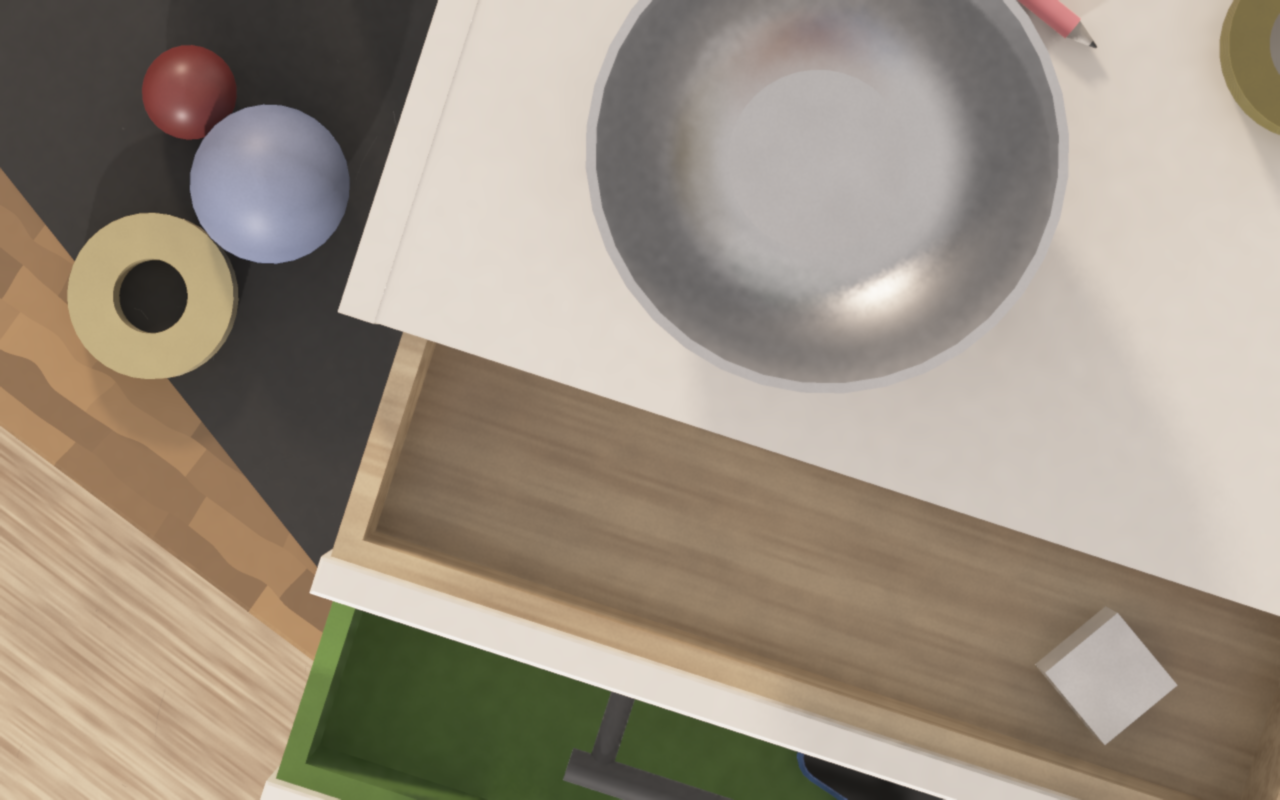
Estimate depth: pixel (x=158, y=101). (in meters) Answer: It's roughly 1.52m from the lens.
What's the distance from my viewpoint to pixel (x=183, y=126) in meters? Answer: Its depth is about 1.52m.
What depth does the camera see the ball at pixel (x=269, y=184) at in meters? Answer: Its depth is about 1.49m.
